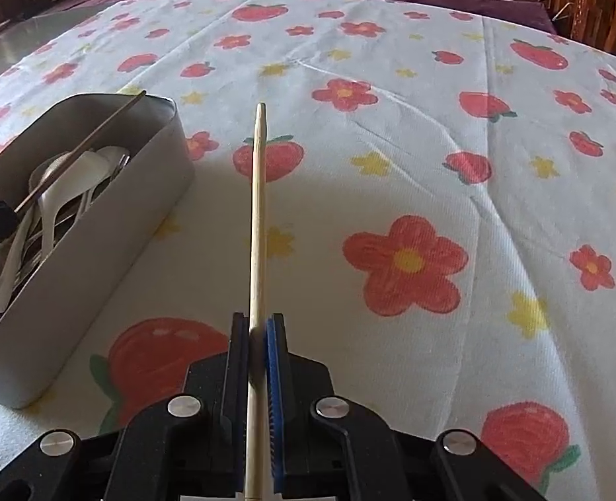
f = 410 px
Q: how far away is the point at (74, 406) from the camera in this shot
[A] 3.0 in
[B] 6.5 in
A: B
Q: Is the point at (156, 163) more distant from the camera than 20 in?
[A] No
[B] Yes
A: A
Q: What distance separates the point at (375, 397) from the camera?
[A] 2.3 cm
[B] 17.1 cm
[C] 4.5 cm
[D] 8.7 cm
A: B
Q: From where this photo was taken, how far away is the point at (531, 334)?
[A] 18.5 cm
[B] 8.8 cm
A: A
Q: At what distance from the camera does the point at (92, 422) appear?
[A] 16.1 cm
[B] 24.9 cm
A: A
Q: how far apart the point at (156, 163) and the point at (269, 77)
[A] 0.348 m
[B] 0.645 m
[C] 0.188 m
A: C
